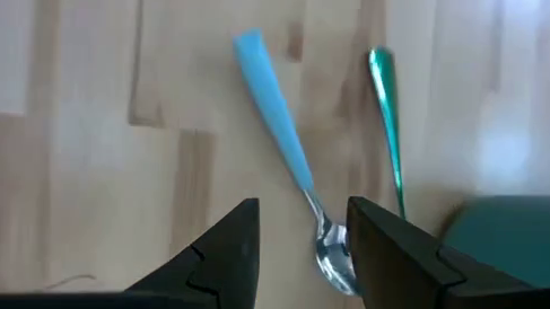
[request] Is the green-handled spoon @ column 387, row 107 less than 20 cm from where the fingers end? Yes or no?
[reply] yes
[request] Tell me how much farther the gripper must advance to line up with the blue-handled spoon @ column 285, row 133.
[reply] ~95 mm
